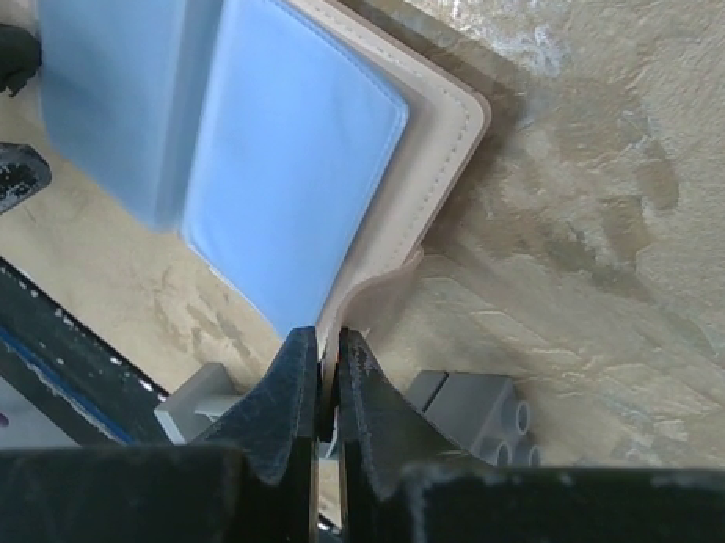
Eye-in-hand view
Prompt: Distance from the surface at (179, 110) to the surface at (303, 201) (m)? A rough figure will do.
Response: 0.04 metres

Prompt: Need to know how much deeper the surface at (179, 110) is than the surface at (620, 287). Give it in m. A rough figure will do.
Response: 0.02 metres

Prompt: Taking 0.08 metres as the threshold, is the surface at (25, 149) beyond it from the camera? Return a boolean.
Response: true

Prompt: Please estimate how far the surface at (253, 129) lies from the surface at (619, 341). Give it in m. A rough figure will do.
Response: 0.10 metres

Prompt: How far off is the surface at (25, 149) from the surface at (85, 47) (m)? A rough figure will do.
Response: 0.04 metres

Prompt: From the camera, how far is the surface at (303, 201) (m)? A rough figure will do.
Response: 0.16 metres

